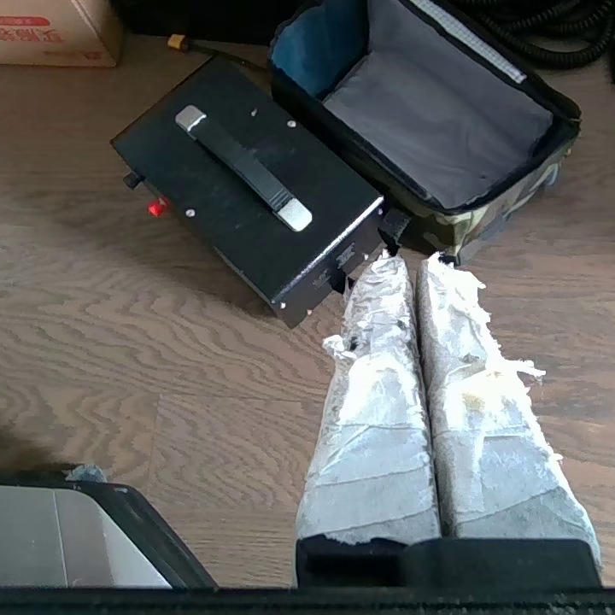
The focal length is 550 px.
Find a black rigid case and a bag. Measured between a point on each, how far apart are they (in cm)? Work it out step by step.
Black rigid case: at (295, 263), depth ≈ 57.8 cm
Bag: at (440, 116), depth ≈ 77.0 cm
Offset across the image ≈ 28.5 cm
Depth offset = 77.0 - 57.8 = 19.2 cm
Straight-line distance = √(offset across the image² + depth offset²) = √(28.5² + 19.2²) = 34.4 cm
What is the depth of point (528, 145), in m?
0.709
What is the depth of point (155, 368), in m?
0.694
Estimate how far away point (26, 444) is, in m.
0.674
